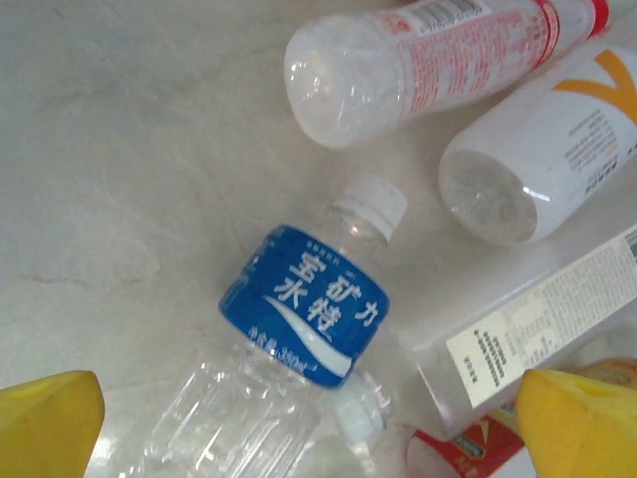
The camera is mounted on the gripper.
* **viewer distance to the surface at <211, 3>:** 20.7 cm
* **the blue label @ <306, 303> z distance from camera:** 15.4 cm
* **camera depth of the surface at <616, 338>:** 28.1 cm
* **depth at the surface at <131, 112>:** 19.5 cm
* **the surface at <298, 351>/the surface at <222, 382> farther from lens:** the surface at <222, 382>
* **the surface at <168, 71> depth from viewpoint:** 20.0 cm
